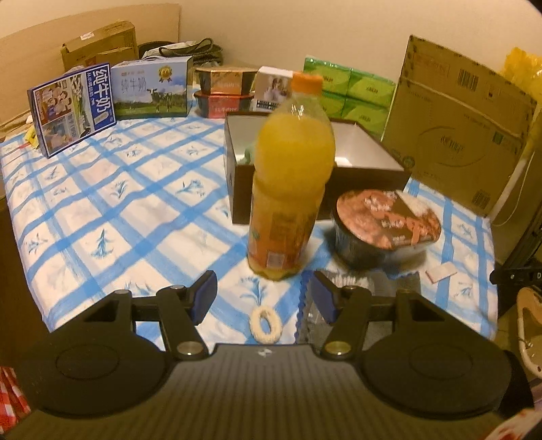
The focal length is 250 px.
Along the optical axis, the spot at x=416, y=29 is offset behind the spot at x=240, y=330 by 0.444 meters.
Seen from the camera, of the spot at x=140, y=167 and the spot at x=413, y=202 the further one is the spot at x=140, y=167.
The camera is separated from the spot at x=462, y=104 by 0.449 meters.
The distance of the spot at x=413, y=202 from the spot at x=200, y=239 is about 0.385 meters.
The distance from the camera to the spot at x=200, y=239 comes out to 0.397 meters.
Seen from the camera, the spot at x=262, y=320 lies at a depth of 0.309 meters.
